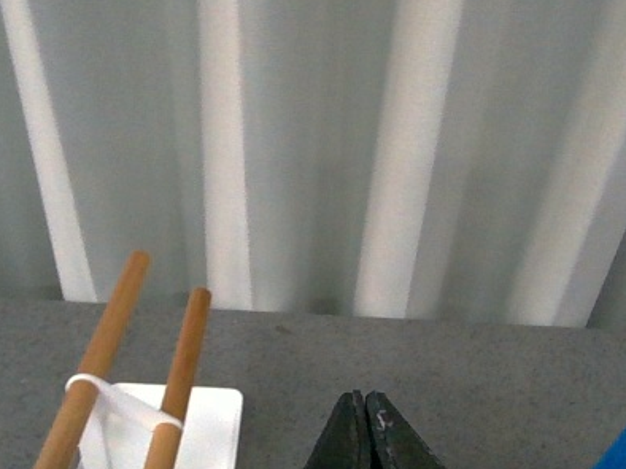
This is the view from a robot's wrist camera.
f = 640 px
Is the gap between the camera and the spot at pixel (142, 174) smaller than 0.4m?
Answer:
no
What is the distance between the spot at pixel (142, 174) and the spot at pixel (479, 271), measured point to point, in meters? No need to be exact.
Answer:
My estimate is 0.34m.
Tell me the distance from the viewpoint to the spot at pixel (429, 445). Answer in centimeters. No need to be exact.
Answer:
Around 48cm.
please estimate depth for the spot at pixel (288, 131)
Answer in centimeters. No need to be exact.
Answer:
Roughly 53cm.
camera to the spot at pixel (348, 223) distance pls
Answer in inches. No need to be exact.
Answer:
Its depth is about 24in.
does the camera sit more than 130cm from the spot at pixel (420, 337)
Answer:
no
